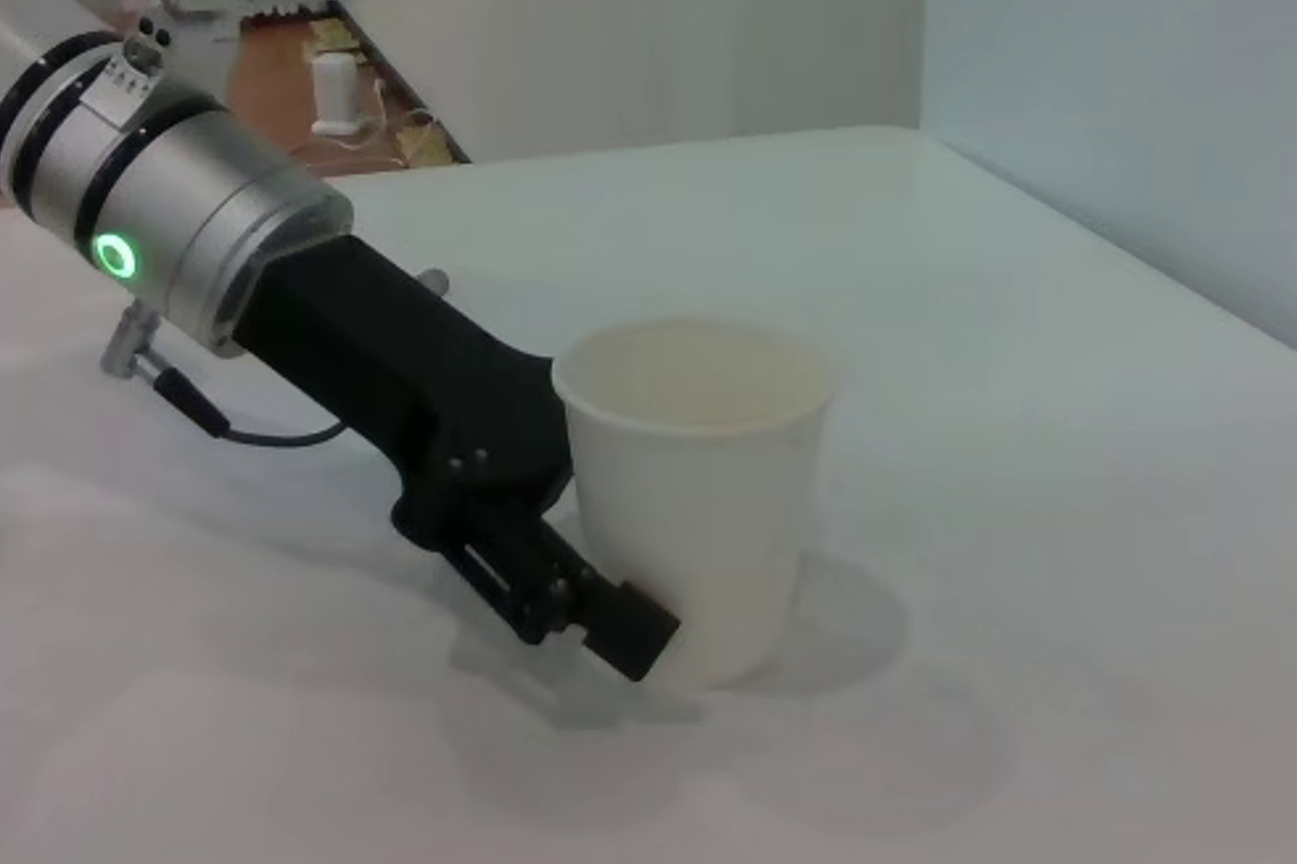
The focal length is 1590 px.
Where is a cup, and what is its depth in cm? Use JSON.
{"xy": [696, 490], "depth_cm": 37.1}
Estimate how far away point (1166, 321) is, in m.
0.64
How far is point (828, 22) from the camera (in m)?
1.19
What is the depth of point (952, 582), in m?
0.46
